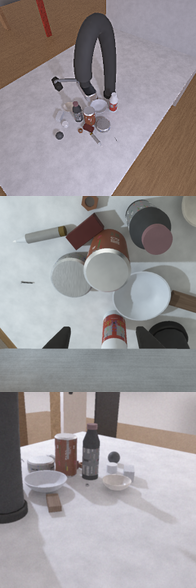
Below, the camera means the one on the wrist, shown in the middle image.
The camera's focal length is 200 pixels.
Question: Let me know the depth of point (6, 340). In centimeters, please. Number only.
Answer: 147.3

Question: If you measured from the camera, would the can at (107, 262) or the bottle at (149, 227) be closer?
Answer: bottle

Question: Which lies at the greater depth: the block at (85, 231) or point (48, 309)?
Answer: point (48, 309)

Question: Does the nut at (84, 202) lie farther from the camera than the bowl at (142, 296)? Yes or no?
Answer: No

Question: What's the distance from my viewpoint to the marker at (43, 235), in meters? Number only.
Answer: 0.357

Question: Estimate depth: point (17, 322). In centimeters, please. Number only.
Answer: 48.9

